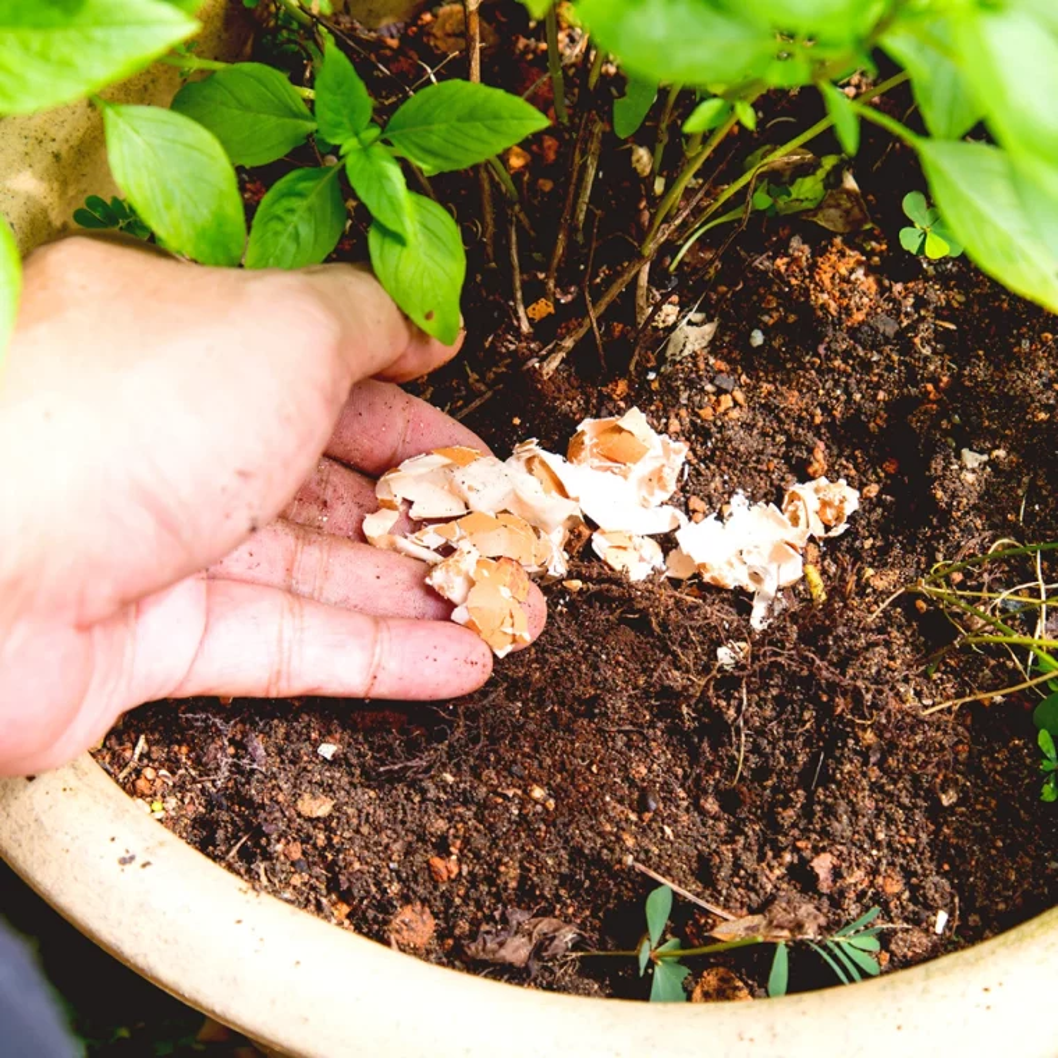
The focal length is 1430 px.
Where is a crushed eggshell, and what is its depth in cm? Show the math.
Position in the image: (577, 504)
Opposite edges: (364, 521), (844, 525)
Apparent span = sqrt((844 - 364)^2 + (525 - 521)^2) = 480 px
Physical span ≈ 12.2 cm
Distance from the camera = focal length * physical span / apparent span = 1430 * 12.2 / 480 = 36.3 cm
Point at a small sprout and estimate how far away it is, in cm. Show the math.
Position in the image: (1048, 766)
Opposite edges: (1046, 728), (1050, 802)
Apparent span = sqrt((1050 - 1046)^2 + (802 - 728)^2) = 74 px
Physical span ≈ 1.7 cm
Distance from the camera = focal length * physical span / apparent span = 1430 * 1.7 / 74 = 32.9 cm
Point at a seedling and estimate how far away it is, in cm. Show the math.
Position in the image: (746, 933)
Opposite edges: (582, 952), (880, 947)
Apparent span = sqrt((880 - 582)^2 + (952 - 947)^2) = 298 px
Physical span ≈ 6.7 cm
Distance from the camera = focal length * physical span / apparent span = 1430 * 6.7 / 298 = 32.2 cm
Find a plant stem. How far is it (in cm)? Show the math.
Position in the image: (670, 203)
Opposite edges: (540, 366), (904, 74)
Apparent span = sqrt((904 - 540)^2 + (366 - 74)^2) = 467 px
Physical span ≈ 11.4 cm
Distance from the camera = focal length * physical span / apparent span = 1430 * 11.4 / 467 = 34.9 cm
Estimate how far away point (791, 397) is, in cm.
37.6
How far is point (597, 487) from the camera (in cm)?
36.5
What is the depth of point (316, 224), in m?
0.29
